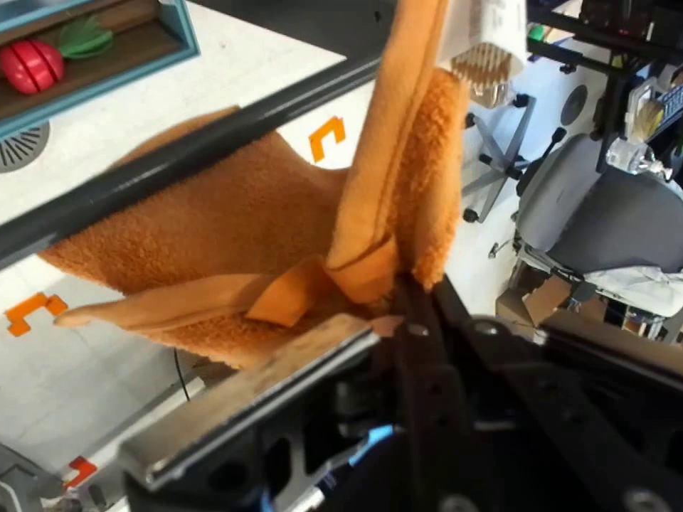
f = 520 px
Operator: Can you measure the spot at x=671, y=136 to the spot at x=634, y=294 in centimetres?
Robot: 97 centimeters
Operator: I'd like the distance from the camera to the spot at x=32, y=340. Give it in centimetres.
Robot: 146 centimeters
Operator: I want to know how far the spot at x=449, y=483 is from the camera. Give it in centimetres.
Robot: 7 centimeters
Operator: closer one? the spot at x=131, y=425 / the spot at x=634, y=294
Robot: the spot at x=131, y=425
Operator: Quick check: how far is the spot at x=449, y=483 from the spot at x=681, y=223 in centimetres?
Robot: 244 centimeters
